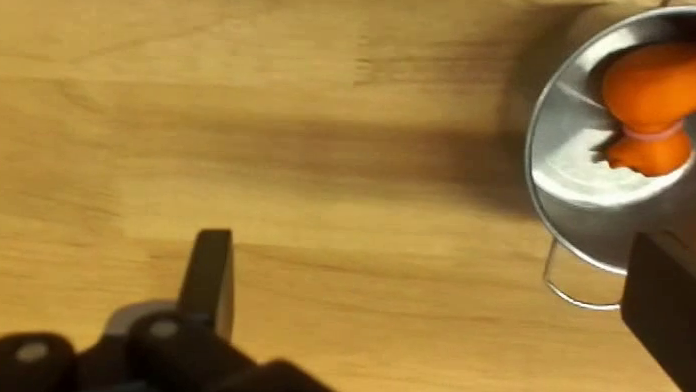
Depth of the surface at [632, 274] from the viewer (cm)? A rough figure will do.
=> That's 16 cm.
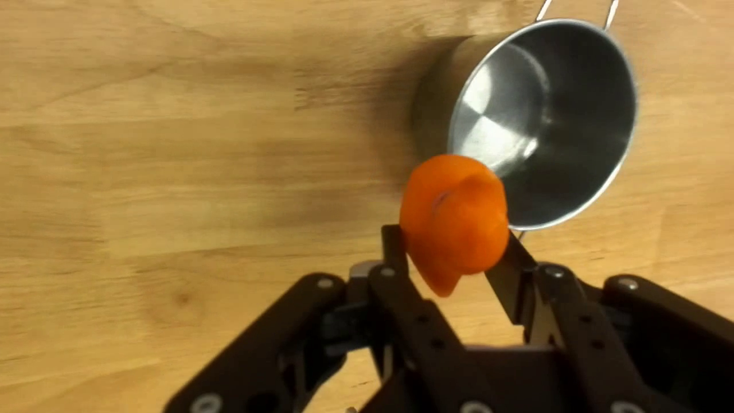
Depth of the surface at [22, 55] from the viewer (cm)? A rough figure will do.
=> That's 20 cm.
